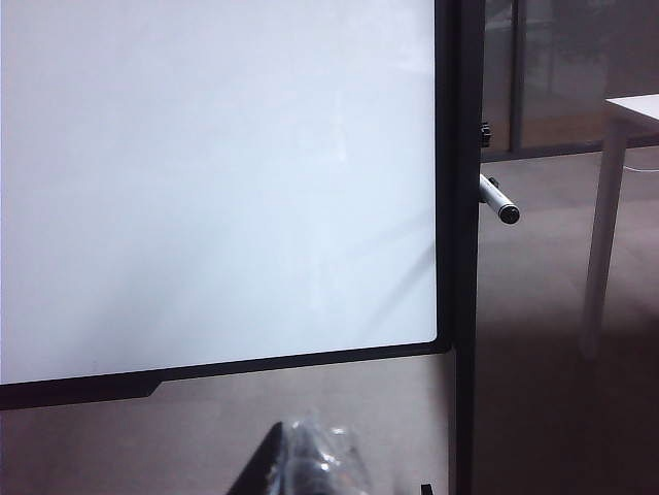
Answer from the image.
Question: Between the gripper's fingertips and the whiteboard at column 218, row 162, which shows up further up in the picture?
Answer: the whiteboard at column 218, row 162

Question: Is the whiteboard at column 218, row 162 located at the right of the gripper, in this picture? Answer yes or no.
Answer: no

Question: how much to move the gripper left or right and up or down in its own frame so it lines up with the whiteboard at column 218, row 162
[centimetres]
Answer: left: 10.4; down: 7.6

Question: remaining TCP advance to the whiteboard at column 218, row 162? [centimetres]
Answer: 33.8

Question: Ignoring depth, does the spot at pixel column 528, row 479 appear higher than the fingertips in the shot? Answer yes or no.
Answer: no

